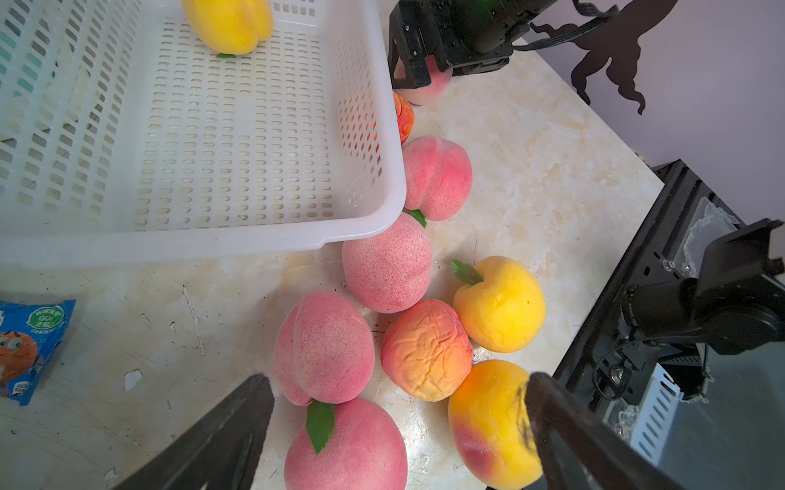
- what's the side-to-side gap from the fingers to the white basket seen at (x=170, y=152)
- 21.4 centimeters to the left
- what in-plane offset gets the end effector aligned with the green leaf seen at (x=320, y=422) in the wrist cam view
- 4.7 centimeters to the left; 8.8 centimeters down
- Could you estimate how far the fuzzy pink round peach seen at (x=388, y=259) is from the fingertips of the gripper?
- 11.5 centimeters
- Determine the axial distance between the fingertips and the white basket seen at (x=170, y=152).
- 20.4 centimeters
